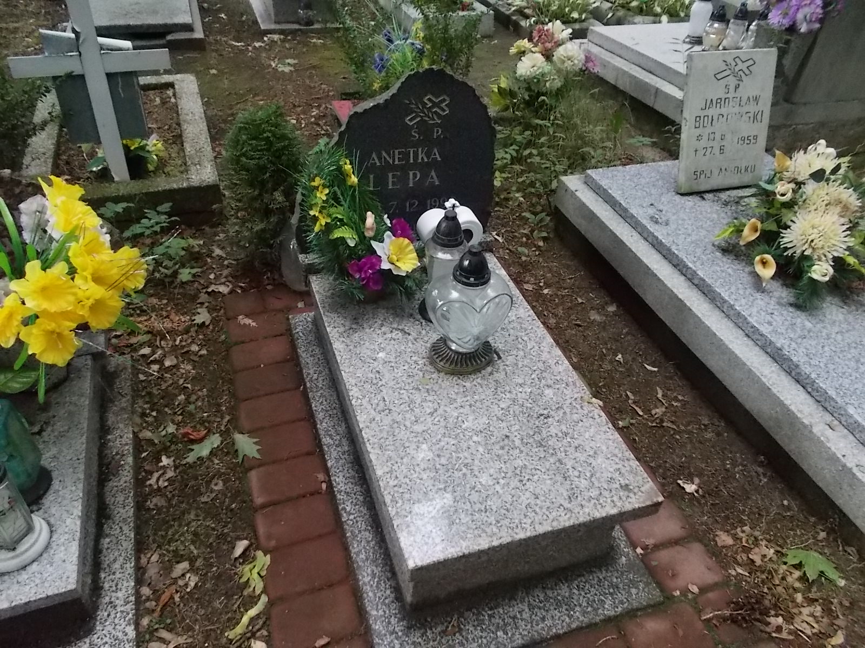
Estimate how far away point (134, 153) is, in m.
2.374
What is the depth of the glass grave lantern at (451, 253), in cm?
176.1
